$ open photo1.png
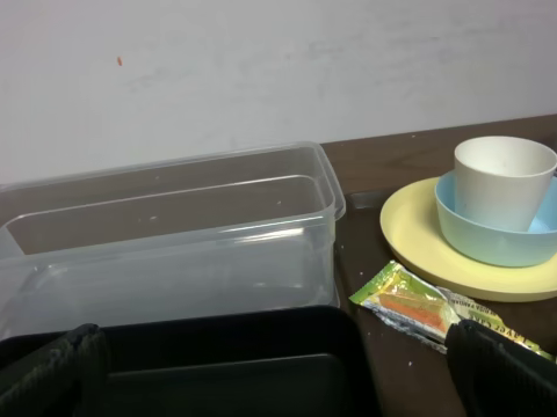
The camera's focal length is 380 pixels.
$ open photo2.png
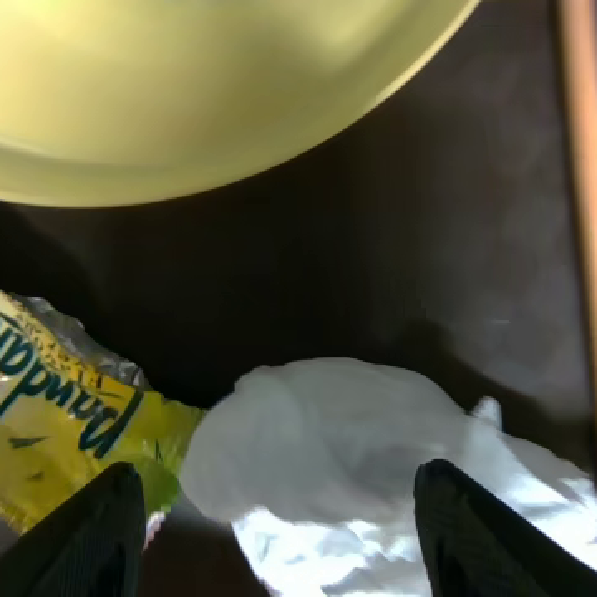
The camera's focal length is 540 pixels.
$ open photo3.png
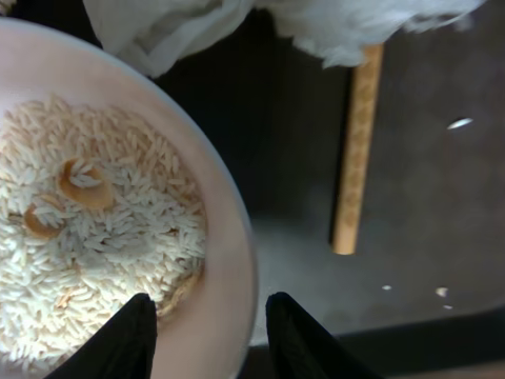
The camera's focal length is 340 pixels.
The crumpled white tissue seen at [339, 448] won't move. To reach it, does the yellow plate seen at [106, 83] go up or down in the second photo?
down
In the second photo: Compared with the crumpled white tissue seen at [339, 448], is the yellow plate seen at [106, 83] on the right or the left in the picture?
left
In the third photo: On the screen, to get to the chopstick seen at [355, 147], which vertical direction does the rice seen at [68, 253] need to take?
up
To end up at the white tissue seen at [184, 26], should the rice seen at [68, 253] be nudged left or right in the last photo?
right
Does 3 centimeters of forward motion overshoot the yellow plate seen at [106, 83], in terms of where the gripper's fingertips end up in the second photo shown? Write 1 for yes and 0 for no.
0
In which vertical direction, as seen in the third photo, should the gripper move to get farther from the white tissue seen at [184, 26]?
down
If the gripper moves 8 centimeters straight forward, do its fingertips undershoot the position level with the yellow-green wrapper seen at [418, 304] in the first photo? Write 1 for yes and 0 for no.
1
